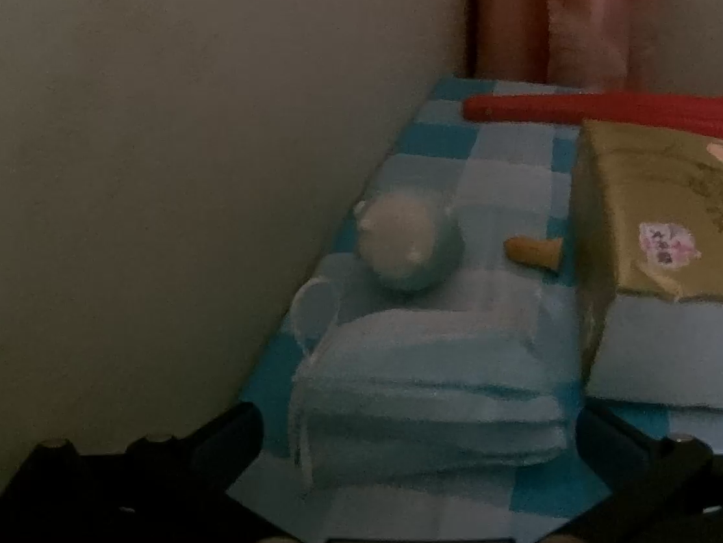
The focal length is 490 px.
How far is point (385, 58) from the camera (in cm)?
28.6
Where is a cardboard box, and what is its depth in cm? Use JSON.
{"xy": [709, 303], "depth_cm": 12.7}
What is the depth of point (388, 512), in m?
0.141
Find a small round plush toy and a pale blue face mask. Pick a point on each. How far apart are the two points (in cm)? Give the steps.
Small round plush toy: at (409, 235), depth ≈ 18.9 cm
Pale blue face mask: at (398, 391), depth ≈ 14.0 cm
Difference in the image plane ≈ 5.1 cm
Depth difference = 18.9 - 14.0 = 4.9 cm
Total distance = sqrt(difference in the image plane^2 + depth difference^2) = sqrt(5.1^2 + 4.9^2) = 7.1 cm
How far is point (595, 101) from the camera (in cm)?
36.0
